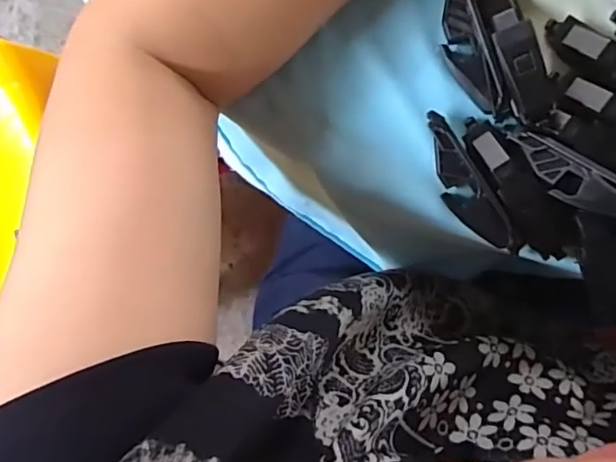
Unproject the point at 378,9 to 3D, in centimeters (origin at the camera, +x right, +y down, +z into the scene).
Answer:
(3.7, -11.5, 29.4)

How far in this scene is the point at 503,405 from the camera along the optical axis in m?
0.316

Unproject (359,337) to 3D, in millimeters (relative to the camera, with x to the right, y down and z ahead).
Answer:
(28, 58, 309)

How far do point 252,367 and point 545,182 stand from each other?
0.160 m

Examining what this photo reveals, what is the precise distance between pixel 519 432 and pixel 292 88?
22.0cm

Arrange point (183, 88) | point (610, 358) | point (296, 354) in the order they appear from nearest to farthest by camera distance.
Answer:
point (296, 354) → point (183, 88) → point (610, 358)

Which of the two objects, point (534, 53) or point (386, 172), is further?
point (386, 172)

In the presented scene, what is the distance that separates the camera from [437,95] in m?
0.292

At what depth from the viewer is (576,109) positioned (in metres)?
0.268

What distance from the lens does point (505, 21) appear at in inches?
10.27

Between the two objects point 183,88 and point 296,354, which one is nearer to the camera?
point 296,354

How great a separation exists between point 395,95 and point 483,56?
48mm

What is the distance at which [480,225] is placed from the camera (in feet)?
0.911

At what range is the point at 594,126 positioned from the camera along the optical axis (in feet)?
0.847

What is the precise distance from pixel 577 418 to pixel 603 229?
0.125 m

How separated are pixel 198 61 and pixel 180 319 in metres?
0.119

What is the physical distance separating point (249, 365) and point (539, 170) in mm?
162

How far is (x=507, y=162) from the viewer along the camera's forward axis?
271 millimetres

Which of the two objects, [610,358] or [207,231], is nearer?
[207,231]

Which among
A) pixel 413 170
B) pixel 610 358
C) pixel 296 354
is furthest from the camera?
pixel 610 358

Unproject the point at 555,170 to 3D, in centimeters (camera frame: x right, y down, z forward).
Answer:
(11.7, -2.8, 26.2)

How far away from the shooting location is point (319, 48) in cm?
30.0

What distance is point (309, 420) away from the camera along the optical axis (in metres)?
0.248
